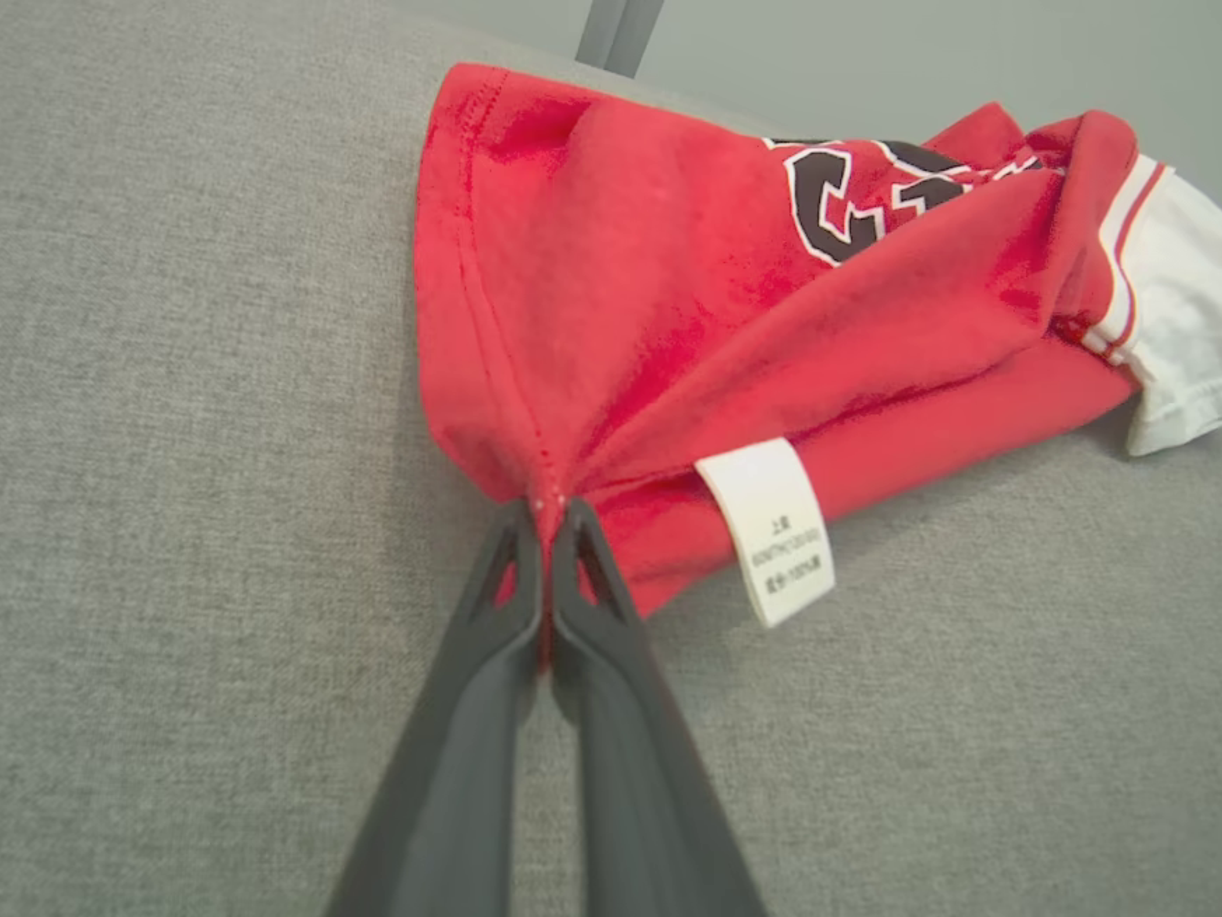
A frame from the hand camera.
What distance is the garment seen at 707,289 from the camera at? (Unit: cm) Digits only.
20.0
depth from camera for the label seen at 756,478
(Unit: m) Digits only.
0.148
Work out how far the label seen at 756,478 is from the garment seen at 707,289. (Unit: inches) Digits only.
3.0
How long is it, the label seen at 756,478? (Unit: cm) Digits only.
3.8
